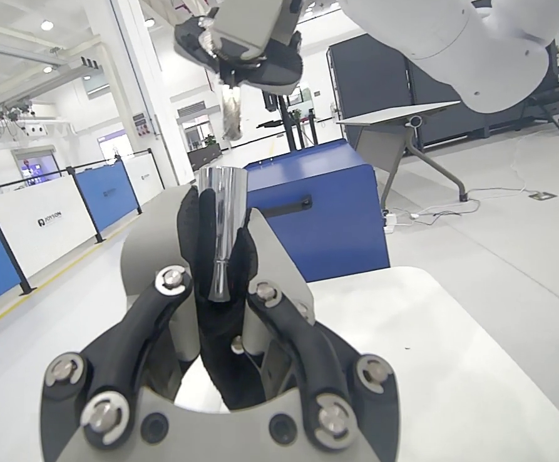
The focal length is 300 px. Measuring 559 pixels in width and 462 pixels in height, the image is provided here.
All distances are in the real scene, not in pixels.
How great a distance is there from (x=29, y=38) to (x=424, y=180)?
5.793 metres

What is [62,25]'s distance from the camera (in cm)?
407.6

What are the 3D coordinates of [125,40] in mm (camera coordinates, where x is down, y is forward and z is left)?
(-3014, 4182, 2384)

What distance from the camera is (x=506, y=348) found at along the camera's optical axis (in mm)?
1189

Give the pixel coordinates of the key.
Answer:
(232, 111)

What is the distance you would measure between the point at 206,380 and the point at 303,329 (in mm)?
394

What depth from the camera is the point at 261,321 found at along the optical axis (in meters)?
0.085

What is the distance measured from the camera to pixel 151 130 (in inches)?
228.92

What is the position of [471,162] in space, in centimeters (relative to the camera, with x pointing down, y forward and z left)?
(-69.5, 332.0, -193.8)

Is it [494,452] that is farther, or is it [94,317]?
[94,317]

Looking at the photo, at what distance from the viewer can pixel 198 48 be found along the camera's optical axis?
0.114 metres

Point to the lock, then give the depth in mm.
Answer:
(222,207), 110 mm

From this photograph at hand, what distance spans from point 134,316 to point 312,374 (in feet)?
0.146

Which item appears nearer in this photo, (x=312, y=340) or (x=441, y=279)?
(x=312, y=340)

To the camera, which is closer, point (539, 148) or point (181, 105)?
point (539, 148)

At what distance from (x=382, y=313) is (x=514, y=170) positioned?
2.997 meters

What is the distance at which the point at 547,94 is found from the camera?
386.2cm

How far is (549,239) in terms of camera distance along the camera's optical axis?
1.758m

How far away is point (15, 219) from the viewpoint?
9.216 feet
